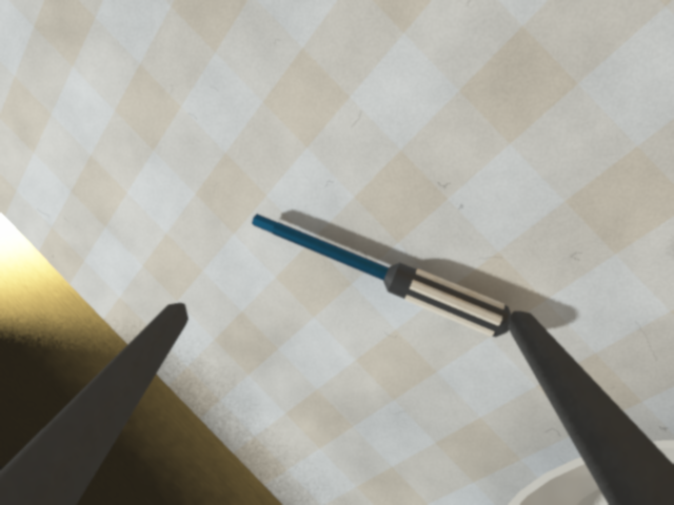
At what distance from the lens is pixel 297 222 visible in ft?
0.514

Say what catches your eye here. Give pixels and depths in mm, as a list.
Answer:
- screwdriver [408,283]: 137 mm

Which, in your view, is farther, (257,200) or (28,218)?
(28,218)

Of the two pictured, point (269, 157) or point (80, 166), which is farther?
point (80, 166)

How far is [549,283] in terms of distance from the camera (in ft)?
0.443

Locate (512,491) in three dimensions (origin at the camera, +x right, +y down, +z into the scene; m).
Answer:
(0.078, 0.106, 0.164)

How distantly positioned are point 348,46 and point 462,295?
0.099 meters

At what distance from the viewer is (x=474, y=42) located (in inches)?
4.75

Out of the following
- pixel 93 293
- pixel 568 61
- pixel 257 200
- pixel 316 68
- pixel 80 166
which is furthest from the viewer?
pixel 93 293

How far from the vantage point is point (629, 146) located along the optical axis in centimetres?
11.7

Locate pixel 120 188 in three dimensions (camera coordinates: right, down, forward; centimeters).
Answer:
(-10.5, -3.1, 17.8)

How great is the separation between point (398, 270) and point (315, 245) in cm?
3.4

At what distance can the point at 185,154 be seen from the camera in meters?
0.163

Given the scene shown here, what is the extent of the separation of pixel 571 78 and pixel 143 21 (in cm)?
16.2

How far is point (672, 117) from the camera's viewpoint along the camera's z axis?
11.2 centimetres

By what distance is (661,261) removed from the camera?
12.3cm

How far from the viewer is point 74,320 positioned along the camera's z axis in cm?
21.4

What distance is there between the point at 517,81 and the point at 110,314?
0.222 m
